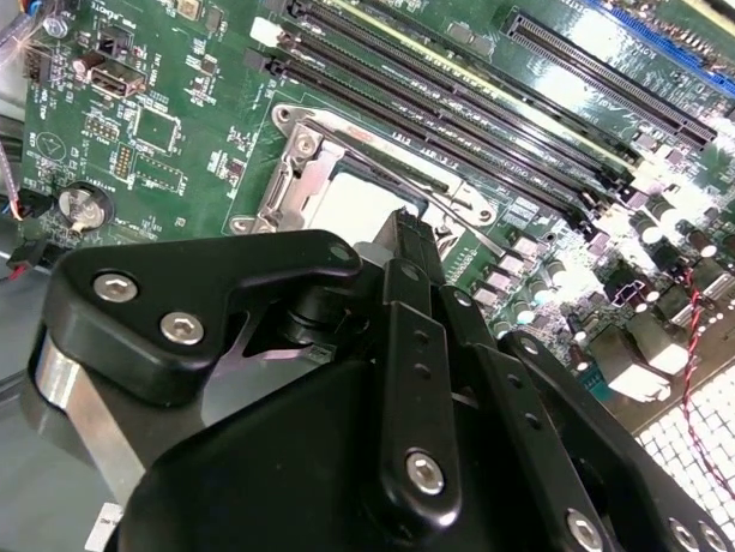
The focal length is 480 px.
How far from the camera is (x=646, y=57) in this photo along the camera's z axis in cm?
16.6

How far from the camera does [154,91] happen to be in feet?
0.597

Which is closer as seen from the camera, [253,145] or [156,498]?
[156,498]

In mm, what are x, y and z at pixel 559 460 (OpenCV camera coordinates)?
(32, 30, 78)

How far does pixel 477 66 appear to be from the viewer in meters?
0.170

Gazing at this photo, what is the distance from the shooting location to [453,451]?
0.070 m

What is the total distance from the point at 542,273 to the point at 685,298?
6.4 centimetres

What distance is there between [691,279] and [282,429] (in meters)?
0.192

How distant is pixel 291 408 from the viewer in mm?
74

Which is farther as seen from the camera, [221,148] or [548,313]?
[548,313]

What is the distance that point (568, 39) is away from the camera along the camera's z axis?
0.163 metres

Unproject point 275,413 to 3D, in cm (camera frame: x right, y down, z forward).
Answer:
(-1.4, 2.1, 7.2)

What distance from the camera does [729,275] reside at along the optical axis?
0.200 metres

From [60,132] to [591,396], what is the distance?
21.6cm

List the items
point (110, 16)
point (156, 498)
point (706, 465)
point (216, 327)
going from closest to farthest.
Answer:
1. point (156, 498)
2. point (216, 327)
3. point (110, 16)
4. point (706, 465)

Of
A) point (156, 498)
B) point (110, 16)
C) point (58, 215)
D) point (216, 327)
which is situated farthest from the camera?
point (58, 215)

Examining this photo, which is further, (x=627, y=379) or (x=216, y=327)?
(x=627, y=379)

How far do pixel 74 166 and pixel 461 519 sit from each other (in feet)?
0.689

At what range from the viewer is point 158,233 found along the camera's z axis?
219 millimetres

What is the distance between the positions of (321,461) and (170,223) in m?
0.177

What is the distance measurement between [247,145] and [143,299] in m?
0.132

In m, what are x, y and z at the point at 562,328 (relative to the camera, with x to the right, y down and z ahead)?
(0.099, 0.026, 0.240)

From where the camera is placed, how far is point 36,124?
191 mm
